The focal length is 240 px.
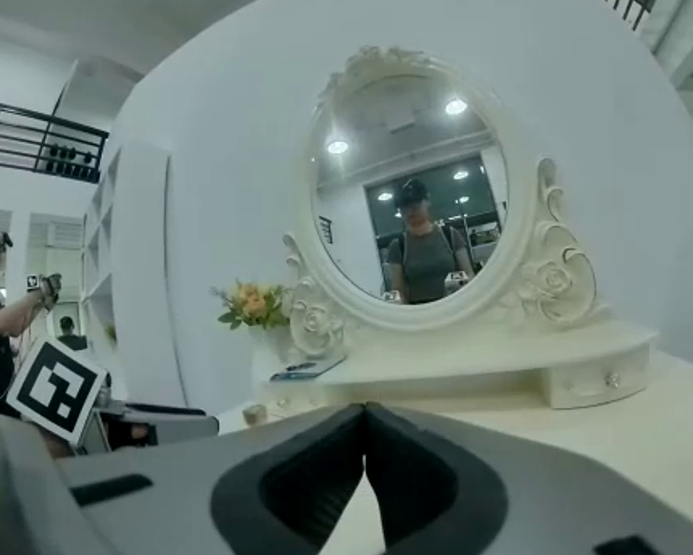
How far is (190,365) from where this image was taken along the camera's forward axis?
0.875 meters

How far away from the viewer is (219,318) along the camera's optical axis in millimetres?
567

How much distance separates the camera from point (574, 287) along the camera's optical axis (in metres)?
0.320

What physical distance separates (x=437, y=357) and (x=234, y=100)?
3.581 ft

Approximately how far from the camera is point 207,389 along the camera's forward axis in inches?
32.45

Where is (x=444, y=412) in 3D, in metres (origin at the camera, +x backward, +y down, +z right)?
(-0.360, 0.230, 0.163)

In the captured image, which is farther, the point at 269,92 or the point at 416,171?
the point at 269,92

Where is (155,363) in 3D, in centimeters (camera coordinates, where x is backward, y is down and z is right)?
(-84.7, 34.8, -80.1)

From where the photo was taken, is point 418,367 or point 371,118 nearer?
point 418,367

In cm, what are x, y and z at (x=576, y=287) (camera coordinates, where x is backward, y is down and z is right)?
(-31.9, 1.5, 39.7)

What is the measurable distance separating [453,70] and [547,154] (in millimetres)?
274

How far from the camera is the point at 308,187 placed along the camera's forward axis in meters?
0.596

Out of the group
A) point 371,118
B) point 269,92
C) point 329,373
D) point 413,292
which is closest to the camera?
point 329,373

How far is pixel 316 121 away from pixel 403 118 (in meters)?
0.221

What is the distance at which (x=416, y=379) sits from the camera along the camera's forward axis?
348 mm

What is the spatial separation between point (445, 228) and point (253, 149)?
24.84 inches

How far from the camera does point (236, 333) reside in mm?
726

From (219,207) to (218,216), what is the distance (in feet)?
0.110

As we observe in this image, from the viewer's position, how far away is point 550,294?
13.40 inches

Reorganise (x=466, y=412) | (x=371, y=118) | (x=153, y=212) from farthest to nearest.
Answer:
(x=153, y=212)
(x=371, y=118)
(x=466, y=412)

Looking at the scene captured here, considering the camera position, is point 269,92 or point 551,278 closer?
point 551,278

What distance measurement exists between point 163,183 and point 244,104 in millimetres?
594

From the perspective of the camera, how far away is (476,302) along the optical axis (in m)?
0.403
